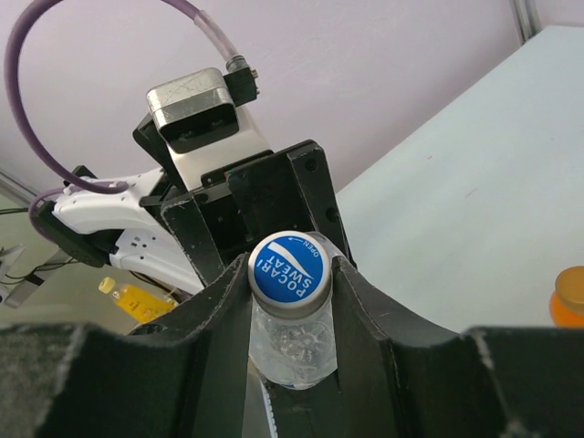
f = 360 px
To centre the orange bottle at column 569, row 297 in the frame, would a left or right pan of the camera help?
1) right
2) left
1
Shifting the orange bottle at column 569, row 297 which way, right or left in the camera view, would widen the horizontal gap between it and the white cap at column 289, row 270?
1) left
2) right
2
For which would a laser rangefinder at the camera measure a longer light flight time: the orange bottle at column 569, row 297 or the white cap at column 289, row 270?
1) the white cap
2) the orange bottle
2
